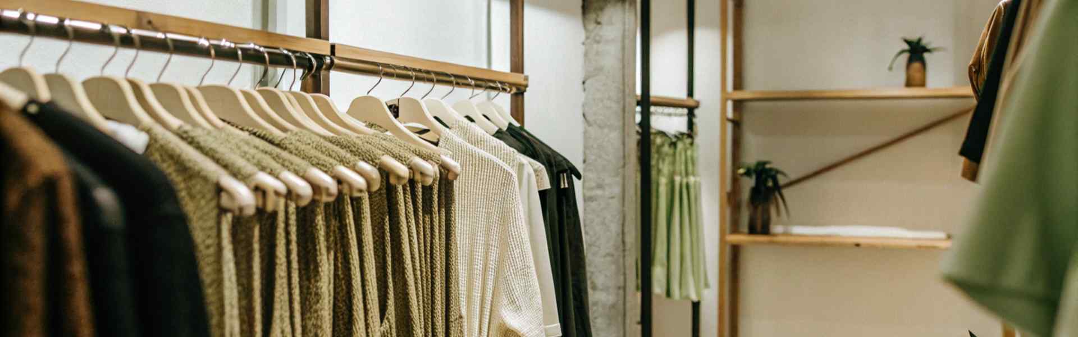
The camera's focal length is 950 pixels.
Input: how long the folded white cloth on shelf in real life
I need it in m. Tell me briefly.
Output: 0.61 m or so.
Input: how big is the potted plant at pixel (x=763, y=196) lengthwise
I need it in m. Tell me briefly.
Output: Maybe 0.25 m.
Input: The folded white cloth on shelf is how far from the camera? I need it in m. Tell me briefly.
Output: Somewhere near 3.28 m.
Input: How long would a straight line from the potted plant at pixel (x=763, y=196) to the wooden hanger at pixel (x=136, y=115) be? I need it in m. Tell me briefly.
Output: Best guess: 2.32 m.
